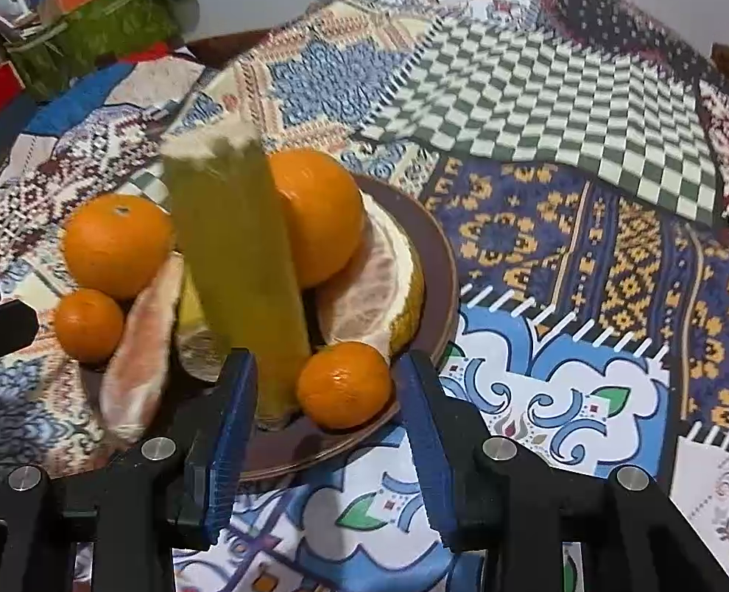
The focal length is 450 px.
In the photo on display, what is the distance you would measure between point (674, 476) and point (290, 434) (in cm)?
15.4

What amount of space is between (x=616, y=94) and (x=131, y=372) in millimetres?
375

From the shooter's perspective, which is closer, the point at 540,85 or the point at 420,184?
the point at 420,184

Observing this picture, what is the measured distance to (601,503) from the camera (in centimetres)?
6.7

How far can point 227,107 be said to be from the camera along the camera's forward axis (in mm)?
364

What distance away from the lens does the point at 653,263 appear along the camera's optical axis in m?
0.19

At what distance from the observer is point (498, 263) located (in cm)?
21.9

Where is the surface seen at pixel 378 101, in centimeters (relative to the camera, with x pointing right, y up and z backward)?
(1.3, 15.4, -33.9)

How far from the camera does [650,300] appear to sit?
18.7 cm

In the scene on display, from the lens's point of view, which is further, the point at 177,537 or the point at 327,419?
the point at 327,419

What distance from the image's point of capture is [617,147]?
25.4cm

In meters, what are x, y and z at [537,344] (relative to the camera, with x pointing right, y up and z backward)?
(0.073, -0.021, -0.183)

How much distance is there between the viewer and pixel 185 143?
0.12 metres

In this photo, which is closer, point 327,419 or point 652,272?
point 327,419

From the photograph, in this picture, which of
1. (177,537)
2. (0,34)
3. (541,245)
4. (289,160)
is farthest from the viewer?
(0,34)

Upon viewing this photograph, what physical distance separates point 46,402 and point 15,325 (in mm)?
88

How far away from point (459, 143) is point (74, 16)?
140.9 cm

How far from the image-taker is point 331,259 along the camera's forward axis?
0.18m

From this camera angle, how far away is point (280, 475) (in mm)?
151

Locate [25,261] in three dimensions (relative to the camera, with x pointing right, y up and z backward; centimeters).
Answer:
(-22.7, 1.8, -24.5)

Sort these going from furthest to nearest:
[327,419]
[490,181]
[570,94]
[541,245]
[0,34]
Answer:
[0,34], [570,94], [490,181], [541,245], [327,419]

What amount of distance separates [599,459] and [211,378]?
16.4 cm
